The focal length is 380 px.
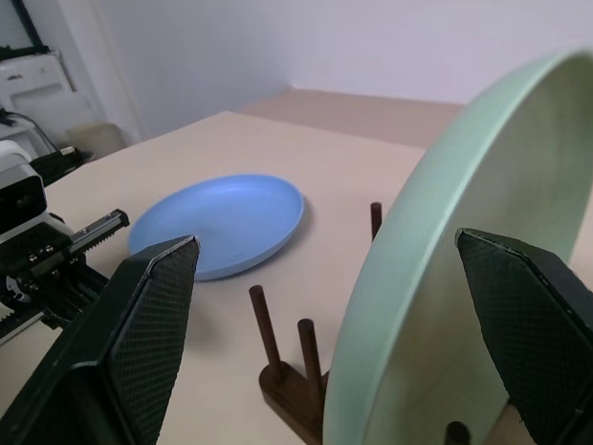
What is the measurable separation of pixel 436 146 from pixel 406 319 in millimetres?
47

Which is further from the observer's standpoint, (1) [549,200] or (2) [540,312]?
(1) [549,200]

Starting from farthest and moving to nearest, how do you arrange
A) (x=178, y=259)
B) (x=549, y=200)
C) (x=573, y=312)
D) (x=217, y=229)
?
(x=217, y=229), (x=549, y=200), (x=178, y=259), (x=573, y=312)

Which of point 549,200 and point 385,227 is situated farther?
point 549,200

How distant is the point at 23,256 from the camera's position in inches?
8.69

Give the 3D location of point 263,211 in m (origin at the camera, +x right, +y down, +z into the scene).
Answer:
(-0.040, -0.014, 0.452)

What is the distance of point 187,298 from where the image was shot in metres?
0.09

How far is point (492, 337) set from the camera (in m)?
0.09

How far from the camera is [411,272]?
87 mm

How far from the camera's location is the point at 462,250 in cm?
9.6

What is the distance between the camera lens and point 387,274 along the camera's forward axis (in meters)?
0.09

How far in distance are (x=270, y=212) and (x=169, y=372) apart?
0.37m

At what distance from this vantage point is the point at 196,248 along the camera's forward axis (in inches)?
3.98

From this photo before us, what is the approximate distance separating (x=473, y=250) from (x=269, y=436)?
20.4 cm

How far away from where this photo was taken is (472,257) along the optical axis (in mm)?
92

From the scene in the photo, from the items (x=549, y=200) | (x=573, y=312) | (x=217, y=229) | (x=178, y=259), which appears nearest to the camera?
(x=573, y=312)

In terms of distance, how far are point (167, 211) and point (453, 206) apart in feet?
1.41

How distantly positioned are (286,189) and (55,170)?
26.2cm

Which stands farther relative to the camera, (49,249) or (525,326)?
(49,249)

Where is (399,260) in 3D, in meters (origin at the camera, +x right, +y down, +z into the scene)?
(0.024, 0.009, 0.090)

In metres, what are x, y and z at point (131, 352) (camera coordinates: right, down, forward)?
(-0.027, 0.022, 0.062)

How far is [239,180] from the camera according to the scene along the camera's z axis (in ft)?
1.63
